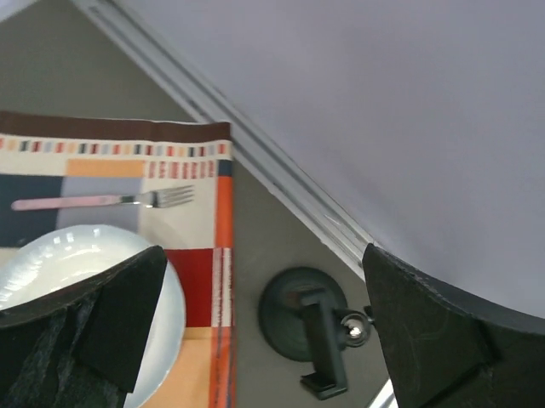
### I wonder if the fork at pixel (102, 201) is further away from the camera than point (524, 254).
yes

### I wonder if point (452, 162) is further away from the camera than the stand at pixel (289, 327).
no

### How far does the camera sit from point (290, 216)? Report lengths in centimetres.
44.4 centimetres

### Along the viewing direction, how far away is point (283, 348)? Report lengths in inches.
15.4 inches

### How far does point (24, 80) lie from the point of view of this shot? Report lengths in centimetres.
44.3 centimetres

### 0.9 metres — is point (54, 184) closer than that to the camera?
yes

